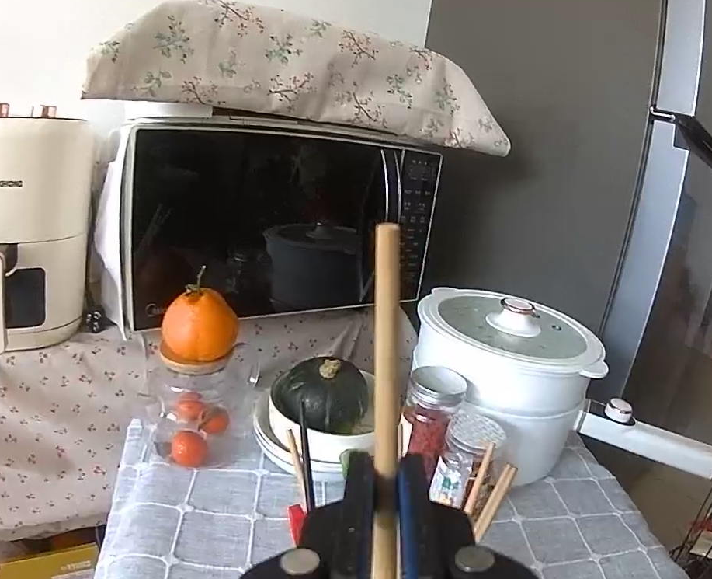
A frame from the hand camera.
Depth-wise, the grey fridge at (x=600, y=92) or the cream air fryer at (x=10, y=240): which comes first? Answer in JSON. Answer: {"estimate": "cream air fryer"}
How much distance separates the camera from the spot at pixel (x=579, y=400) in millimetres? A rough figure will do. Answer in JSON. Answer: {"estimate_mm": 494}
How far away from the viewer does the wooden chopstick at (x=384, y=364) sit in millimetres? A rough figure will do. Answer in JSON. Answer: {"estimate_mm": 141}
